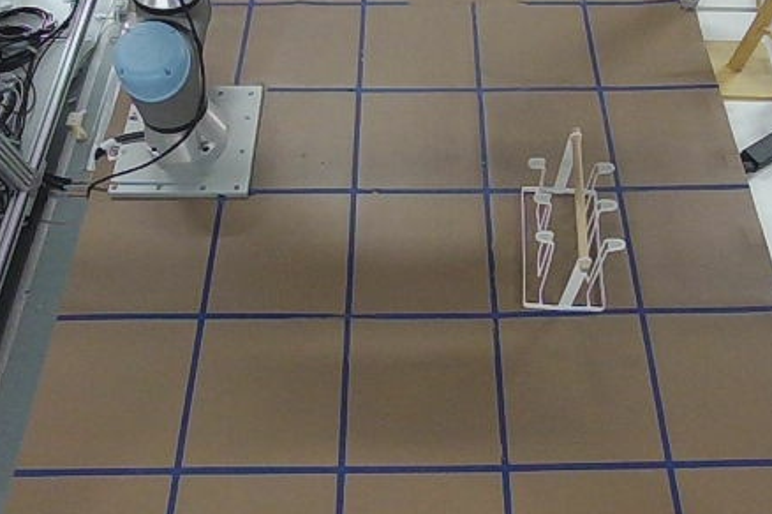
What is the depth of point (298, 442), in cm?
96.2
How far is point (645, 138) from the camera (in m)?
1.232
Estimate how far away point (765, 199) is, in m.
1.253
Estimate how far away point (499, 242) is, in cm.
112.6
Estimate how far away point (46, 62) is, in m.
2.207
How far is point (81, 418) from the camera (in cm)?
98.4
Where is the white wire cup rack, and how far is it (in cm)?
(564, 250), 110.9 cm
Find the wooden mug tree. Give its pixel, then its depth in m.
(744, 67), 1.400 m
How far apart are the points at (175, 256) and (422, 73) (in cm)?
59.1
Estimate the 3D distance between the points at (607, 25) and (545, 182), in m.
0.438
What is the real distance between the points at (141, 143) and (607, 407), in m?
0.931
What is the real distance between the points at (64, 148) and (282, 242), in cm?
147.0
